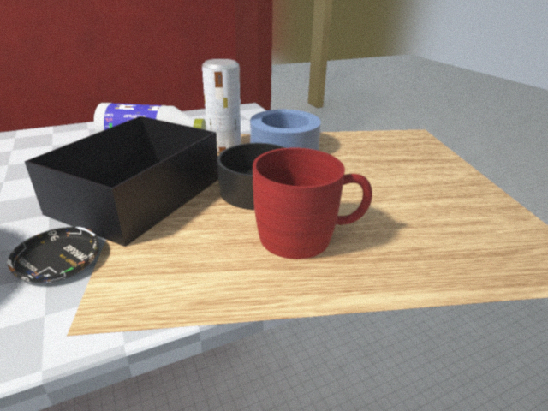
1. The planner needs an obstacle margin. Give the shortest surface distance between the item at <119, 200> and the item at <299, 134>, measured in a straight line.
Roughly 91mm.
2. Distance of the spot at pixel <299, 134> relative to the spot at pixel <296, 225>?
Roughly 239mm.
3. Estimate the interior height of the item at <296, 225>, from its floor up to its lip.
Roughly 83mm.
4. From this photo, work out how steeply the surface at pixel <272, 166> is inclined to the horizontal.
Roughly 89 degrees.
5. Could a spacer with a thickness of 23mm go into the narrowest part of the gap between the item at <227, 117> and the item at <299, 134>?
No.
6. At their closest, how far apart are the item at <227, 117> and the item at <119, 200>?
Roughly 70mm.
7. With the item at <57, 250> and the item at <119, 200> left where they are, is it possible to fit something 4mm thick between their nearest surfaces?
Yes.
